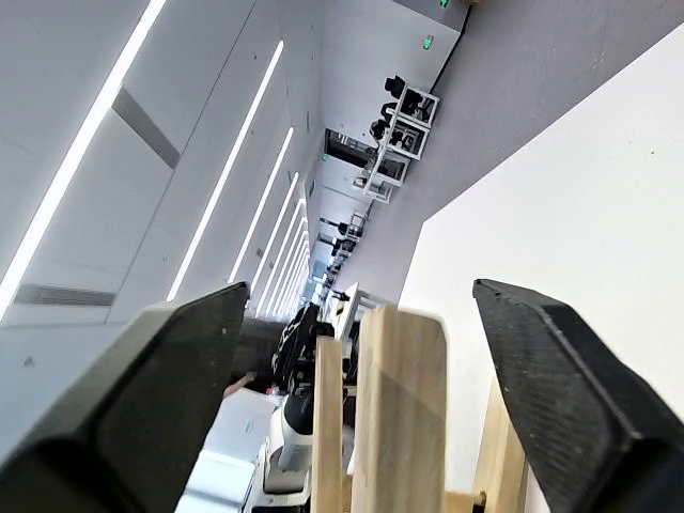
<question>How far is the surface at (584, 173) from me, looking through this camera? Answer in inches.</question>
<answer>The depth is 13 in.</answer>
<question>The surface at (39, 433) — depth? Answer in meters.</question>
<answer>It's roughly 0.05 m from the lens.</answer>
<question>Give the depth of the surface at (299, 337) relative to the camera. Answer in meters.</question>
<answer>Looks like 0.35 m.</answer>
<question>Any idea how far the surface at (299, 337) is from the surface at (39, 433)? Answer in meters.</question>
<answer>Just about 0.30 m.</answer>
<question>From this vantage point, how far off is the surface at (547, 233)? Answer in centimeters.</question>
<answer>It's 35 cm away.</answer>
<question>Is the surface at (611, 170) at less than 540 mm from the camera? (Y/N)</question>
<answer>Y</answer>
